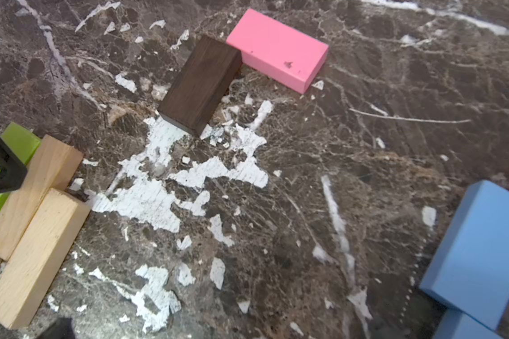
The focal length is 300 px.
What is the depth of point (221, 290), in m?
0.172
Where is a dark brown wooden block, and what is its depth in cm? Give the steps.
Pixel: (214, 63)
Edge pixels: (176, 126), (226, 44)
Size in the image = √((226 - 176)² + (126 - 44)²) = 96 px
Real size ≈ 6.1 cm
Depth = focal length × real size / size in the image = 300 × 6.1 / 96 = 19.1 cm
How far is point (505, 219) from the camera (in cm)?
14.6
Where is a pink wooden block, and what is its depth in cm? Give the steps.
Pixel: (280, 50)
Edge pixels: (233, 28), (318, 71)
Size in the image = √((318 - 233)² + (71 - 28)²) = 95 px
Real size ≈ 6.2 cm
Depth = focal length × real size / size in the image = 300 × 6.2 / 95 = 19.6 cm
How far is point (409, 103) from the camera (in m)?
0.184
